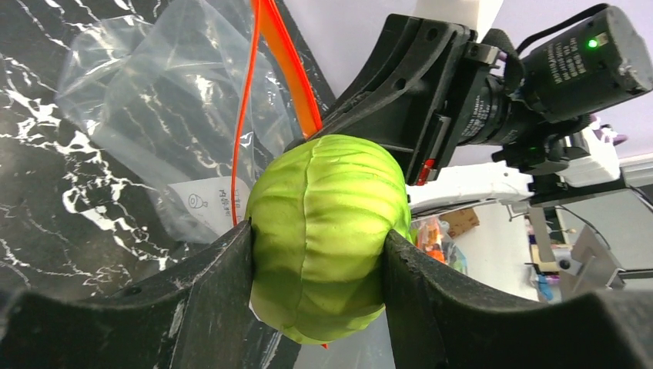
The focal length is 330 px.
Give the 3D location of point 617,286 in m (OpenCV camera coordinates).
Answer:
(0.563, 0.187, 0.622)

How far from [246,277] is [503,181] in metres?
0.485

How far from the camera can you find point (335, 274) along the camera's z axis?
0.396ft

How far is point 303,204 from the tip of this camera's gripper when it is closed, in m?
0.027

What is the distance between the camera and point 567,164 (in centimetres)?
28.0

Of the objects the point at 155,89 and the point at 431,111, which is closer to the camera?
the point at 431,111

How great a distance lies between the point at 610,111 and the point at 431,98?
650mm

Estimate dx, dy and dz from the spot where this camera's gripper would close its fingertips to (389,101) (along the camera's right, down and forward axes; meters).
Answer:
(0.042, -0.069, 0.045)

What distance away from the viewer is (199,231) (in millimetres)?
380

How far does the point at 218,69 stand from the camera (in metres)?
0.450

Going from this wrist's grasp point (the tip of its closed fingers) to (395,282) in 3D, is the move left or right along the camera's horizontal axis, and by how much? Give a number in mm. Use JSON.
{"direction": "right", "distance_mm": 26}

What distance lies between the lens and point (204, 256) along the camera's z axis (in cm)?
10.0

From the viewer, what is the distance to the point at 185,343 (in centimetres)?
7.1

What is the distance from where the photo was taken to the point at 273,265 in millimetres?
127

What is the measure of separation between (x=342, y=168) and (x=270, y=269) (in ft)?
0.157

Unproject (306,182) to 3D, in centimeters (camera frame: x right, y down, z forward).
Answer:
(-0.6, -0.2, 12.9)

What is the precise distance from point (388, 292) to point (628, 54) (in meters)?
0.209

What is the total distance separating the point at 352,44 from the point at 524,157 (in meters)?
0.500

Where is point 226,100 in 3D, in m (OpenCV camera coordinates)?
(-0.130, -0.120, 0.456)

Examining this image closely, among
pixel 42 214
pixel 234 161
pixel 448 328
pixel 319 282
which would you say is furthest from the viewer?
pixel 234 161

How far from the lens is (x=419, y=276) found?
85 millimetres

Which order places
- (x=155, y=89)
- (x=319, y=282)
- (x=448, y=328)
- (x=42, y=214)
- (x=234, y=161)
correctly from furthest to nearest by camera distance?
(x=234, y=161)
(x=155, y=89)
(x=42, y=214)
(x=319, y=282)
(x=448, y=328)

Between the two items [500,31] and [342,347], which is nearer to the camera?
[500,31]

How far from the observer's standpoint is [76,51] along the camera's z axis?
0.310 metres

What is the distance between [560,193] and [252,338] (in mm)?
469

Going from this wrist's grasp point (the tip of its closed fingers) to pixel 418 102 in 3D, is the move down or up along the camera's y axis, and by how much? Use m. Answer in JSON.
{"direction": "up", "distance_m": 0.071}
